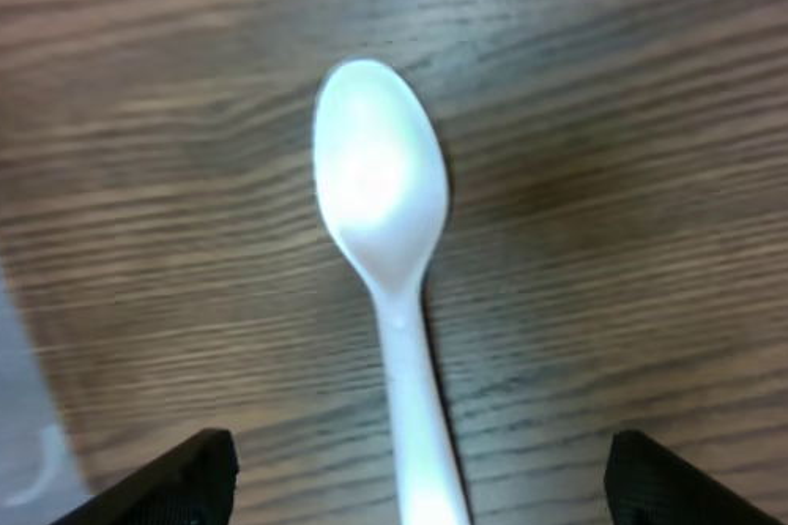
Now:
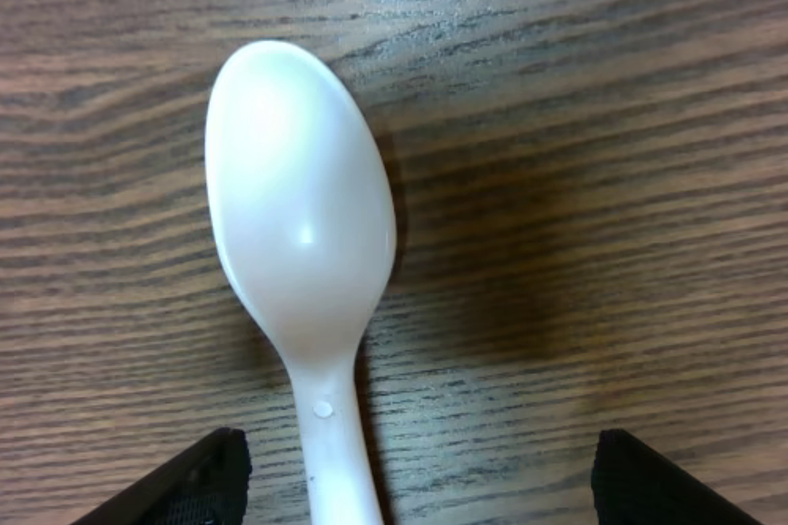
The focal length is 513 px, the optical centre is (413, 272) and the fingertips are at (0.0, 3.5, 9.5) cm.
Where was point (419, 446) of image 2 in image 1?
[470, 361]
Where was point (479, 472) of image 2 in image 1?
[517, 380]
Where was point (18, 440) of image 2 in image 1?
[172, 363]
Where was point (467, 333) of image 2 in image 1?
[503, 269]
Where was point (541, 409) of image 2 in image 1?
[563, 328]
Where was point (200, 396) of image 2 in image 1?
[305, 325]
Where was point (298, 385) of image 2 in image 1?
[380, 308]
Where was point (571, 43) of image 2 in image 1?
[570, 47]
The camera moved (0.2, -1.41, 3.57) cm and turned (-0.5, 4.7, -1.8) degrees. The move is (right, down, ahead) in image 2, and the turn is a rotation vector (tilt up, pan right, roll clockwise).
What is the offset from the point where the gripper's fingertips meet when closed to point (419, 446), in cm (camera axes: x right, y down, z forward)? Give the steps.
Match in image 1: (470, 361)
Lens distortion: small
With the camera's turn undone = (470, 361) rotated by (0.5, -4.7, 1.8) degrees = (425, 357)
Shift in y = 357 - 446 = -89 px
Pixels from centre = 357 - 272 = 85 px
Depth = (focal length * move down - pixels from centre * move ahead) / shift = (513 * (-1.41) - 85 * 3.57) / (-89) = (-723.33 - 303.45) / (-89) = -1026.78 / (-89) = 11.5 cm
Right of the camera = (x - centre x) * depth / focal length = (419 - 413) * 11.5 / 513 = 0.1 cm
Down from the camera = (y - centre y) * depth / focal length = (446 - 272) * 11.5 / 513 = 3.9 cm
Offset = (right, down, depth) - fingertips = (0.1, 3.9, 11.5) - (0.0, 3.5, 9.5) = (0.1, 0.4, 2.0) cm
Is that point where the fingertips would close? no
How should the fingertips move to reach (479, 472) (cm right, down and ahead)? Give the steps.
Match in image 1: (517, 380)
Lens distortion: small
With the camera's turn undone = (517, 380) rotated by (0.5, -4.7, 1.8) degrees = (470, 376)
Shift in y = 376 - 472 = -96 px
Pixels from centre = 376 - 272 = 104 px
Depth = (focal length * move down - pixels from centre * move ahead) / shift = (513 * (-1.41) - 104 * 3.57) / (-96) = (-723.33 - 371.28) / (-96) = -1094.61 / (-96) = 11.4 cm
Right of the camera = (x - centre x) * depth / focal length = (479 - 413) * 11.4 / 513 = 1.5 cm
Down from the camera = (y - centre y) * depth / focal length = (472 - 272) * 11.4 / 513 = 4.4 cm
Offset = (right, down, depth) - fingertips = (1.5, 4.4, 11.4) - (0.0, 3.5, 9.5) = (1.5, 0.9, 1.9) cm
Is that point where the fingertips would close? maybe
